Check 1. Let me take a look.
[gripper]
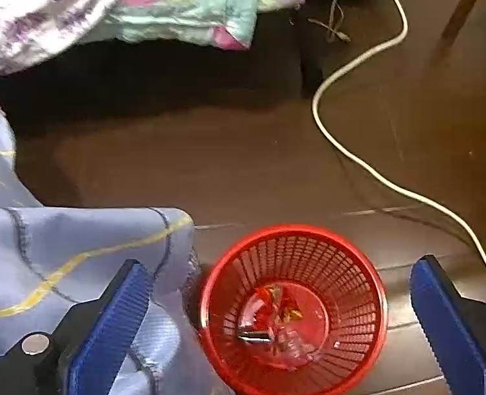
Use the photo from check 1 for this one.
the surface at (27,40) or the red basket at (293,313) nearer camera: surface at (27,40)
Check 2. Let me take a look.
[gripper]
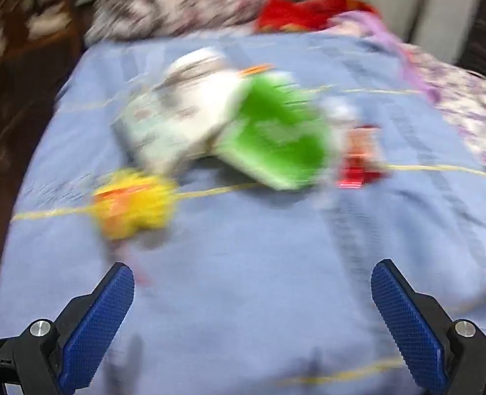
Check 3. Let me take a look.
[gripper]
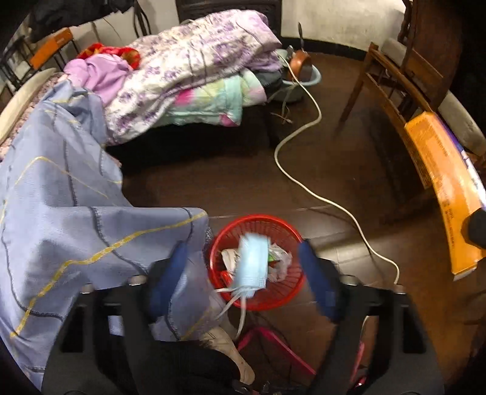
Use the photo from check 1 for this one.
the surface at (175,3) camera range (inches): 18
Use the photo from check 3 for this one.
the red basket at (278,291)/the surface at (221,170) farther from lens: surface at (221,170)
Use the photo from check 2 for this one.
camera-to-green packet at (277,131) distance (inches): 8
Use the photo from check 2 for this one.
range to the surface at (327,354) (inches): 6
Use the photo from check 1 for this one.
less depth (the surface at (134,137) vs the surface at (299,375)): surface at (299,375)
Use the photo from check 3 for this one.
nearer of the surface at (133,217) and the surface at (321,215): surface at (133,217)
